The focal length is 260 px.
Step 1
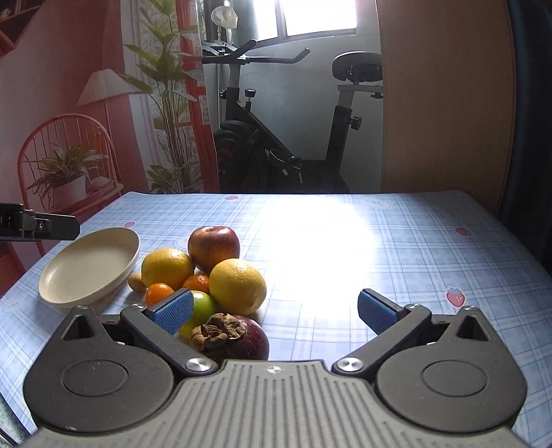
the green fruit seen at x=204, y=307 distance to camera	22.1 centimeters
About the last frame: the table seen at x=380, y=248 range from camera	35.0 centimeters
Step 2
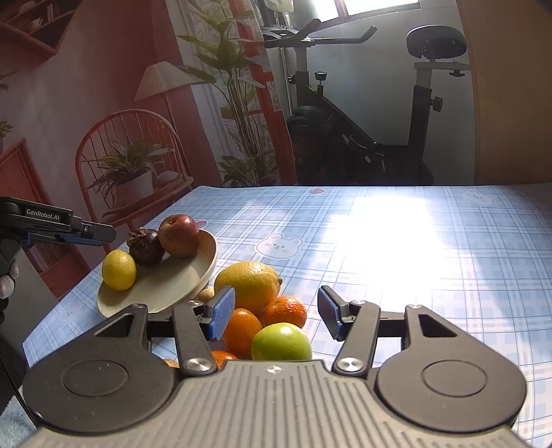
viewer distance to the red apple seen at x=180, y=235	34.0 centimeters
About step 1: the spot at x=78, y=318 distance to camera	6.9 centimeters
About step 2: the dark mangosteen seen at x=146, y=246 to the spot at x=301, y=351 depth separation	17.8 centimeters
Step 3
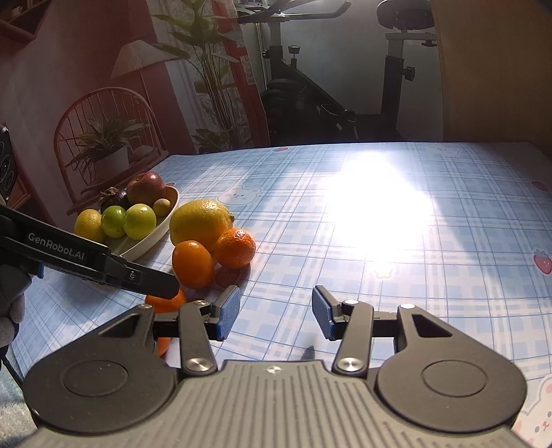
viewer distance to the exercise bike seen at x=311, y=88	101.9 centimeters
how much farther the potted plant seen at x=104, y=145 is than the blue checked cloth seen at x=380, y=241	50.9 centimeters
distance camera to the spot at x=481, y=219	21.3 centimeters
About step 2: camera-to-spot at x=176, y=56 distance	75.7 centimeters
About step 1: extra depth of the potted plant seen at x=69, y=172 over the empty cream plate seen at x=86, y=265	36.0 centimeters
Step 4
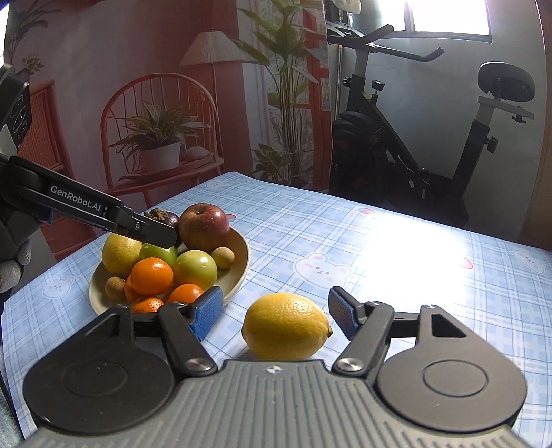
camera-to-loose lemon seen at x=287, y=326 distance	16.5 centimeters
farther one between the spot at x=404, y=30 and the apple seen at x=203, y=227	The spot at x=404, y=30
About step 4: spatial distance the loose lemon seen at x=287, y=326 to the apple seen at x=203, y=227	15.9 centimeters
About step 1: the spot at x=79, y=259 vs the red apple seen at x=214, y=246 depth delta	6.3 centimeters
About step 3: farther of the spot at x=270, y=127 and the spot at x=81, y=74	The spot at x=270, y=127
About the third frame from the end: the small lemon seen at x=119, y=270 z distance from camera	30.9 centimeters
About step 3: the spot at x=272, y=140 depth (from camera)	131.4 centimeters
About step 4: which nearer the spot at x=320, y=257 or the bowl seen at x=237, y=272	The bowl seen at x=237, y=272
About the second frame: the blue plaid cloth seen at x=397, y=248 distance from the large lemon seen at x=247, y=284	18.5 centimeters
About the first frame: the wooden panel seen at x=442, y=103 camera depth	42.5 centimeters
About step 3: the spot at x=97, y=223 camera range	31.2 centimeters
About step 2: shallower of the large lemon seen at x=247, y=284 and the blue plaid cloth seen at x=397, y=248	The large lemon
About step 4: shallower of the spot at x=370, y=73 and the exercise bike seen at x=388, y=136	The exercise bike seen at x=388, y=136
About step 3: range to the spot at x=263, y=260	25.0 centimeters
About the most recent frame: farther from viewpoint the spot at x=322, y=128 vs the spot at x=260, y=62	The spot at x=322, y=128
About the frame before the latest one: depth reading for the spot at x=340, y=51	105.3 centimeters
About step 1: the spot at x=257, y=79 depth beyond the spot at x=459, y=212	88.6 centimeters
